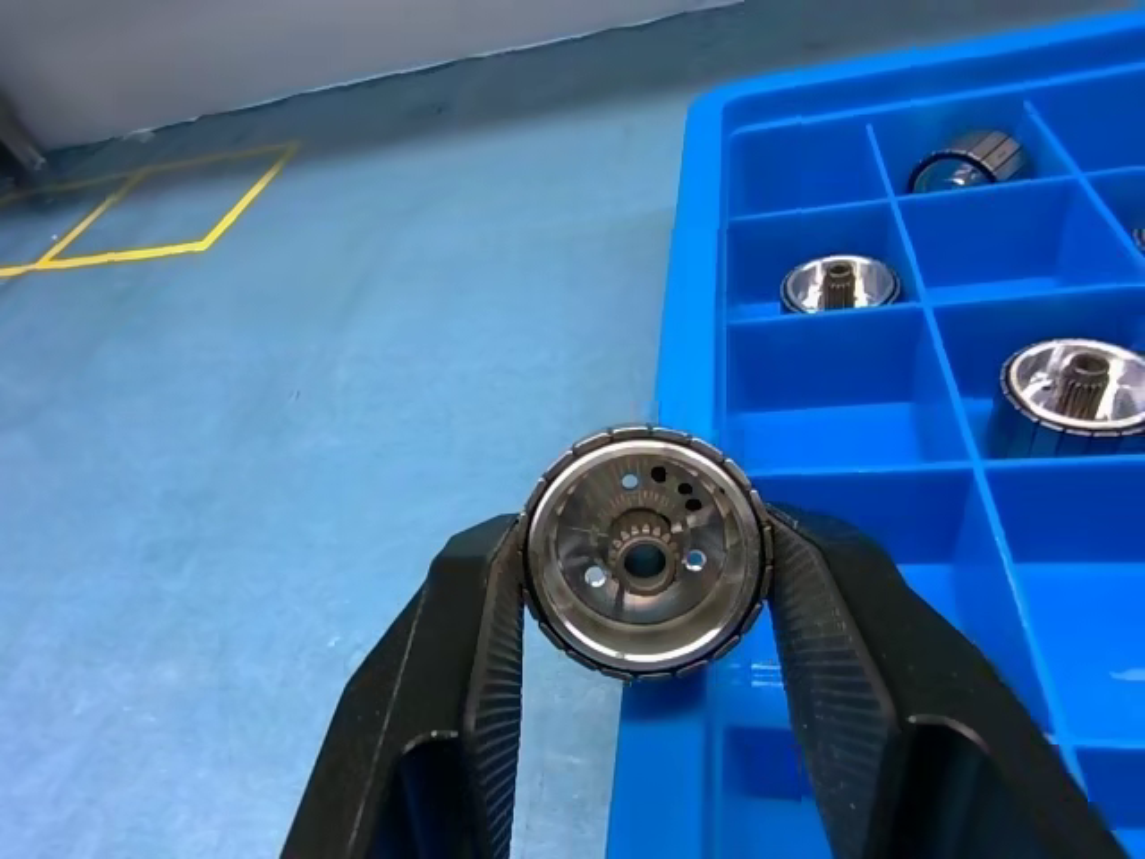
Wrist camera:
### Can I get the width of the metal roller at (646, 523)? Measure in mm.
36 mm.

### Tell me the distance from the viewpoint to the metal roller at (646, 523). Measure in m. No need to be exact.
0.11 m.

